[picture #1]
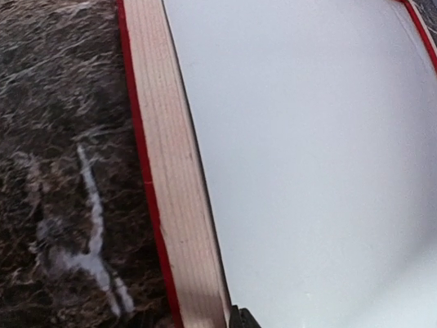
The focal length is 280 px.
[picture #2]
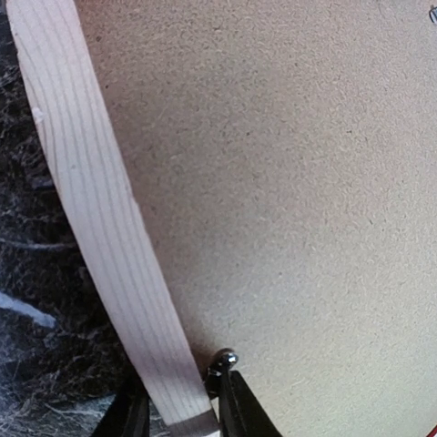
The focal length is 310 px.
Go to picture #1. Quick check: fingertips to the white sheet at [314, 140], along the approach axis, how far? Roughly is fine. around 3 in
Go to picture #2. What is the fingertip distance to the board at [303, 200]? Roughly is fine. around 3 in
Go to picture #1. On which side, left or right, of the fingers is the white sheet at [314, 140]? right
